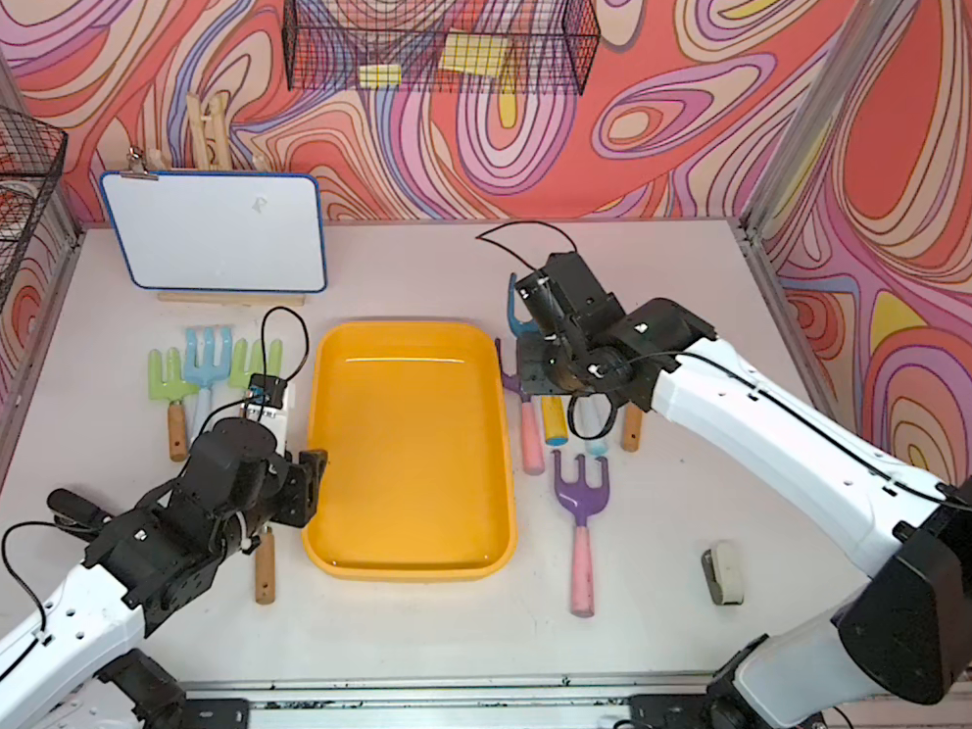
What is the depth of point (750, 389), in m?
0.514
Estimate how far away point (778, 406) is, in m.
0.501
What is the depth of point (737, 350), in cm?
54.6
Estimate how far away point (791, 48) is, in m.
1.014
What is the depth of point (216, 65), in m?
1.047
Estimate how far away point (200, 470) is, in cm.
58.6
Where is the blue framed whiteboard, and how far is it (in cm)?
(255, 233), 99.4 cm
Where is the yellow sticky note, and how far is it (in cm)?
(466, 53), 91.0 cm
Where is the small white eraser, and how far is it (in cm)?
(724, 577), 82.7 cm
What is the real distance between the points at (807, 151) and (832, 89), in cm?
11.0
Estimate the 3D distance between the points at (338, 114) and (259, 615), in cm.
71.1
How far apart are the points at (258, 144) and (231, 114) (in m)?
0.066
